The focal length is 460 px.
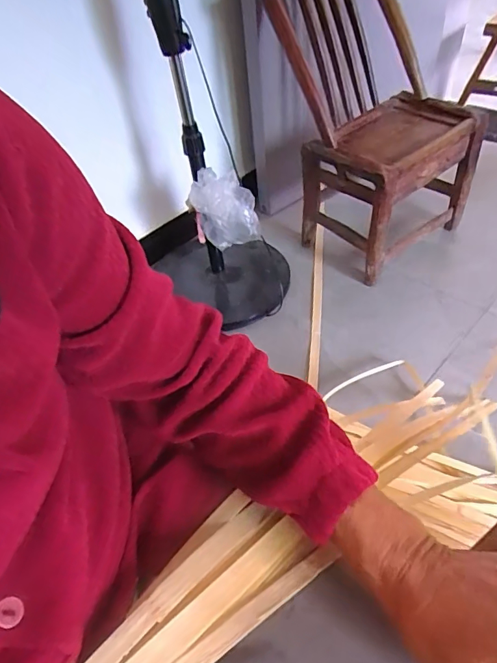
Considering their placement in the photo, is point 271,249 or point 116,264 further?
point 271,249

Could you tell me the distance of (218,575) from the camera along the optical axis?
0.322m

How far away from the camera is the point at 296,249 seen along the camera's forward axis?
1.281 meters

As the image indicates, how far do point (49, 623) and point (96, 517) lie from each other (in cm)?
7.7

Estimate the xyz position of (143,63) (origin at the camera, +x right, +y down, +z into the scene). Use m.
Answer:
(-0.212, -0.544, 0.921)

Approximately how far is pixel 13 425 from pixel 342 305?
3.350 feet

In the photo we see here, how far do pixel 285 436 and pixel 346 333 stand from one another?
80.6cm

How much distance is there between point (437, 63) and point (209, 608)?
2.155m

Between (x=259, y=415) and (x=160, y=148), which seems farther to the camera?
(x=160, y=148)

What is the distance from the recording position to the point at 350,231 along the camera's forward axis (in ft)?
3.868

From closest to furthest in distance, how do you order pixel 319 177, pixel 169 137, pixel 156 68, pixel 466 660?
pixel 466 660 → pixel 156 68 → pixel 169 137 → pixel 319 177

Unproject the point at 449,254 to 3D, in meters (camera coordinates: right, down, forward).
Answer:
(0.550, -0.212, 1.255)

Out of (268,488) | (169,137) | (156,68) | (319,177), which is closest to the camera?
(268,488)

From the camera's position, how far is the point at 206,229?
108.5 centimetres

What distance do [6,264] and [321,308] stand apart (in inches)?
39.18

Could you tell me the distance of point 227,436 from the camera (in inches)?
13.77

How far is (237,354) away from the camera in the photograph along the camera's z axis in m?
0.360

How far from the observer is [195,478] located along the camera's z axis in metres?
0.378

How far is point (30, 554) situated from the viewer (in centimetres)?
26.8

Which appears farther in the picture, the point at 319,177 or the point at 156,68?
the point at 319,177

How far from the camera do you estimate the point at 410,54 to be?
1.276 m

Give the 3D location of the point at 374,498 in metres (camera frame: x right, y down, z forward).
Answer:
(0.086, 0.115, 0.314)

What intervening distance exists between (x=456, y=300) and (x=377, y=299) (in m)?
0.185
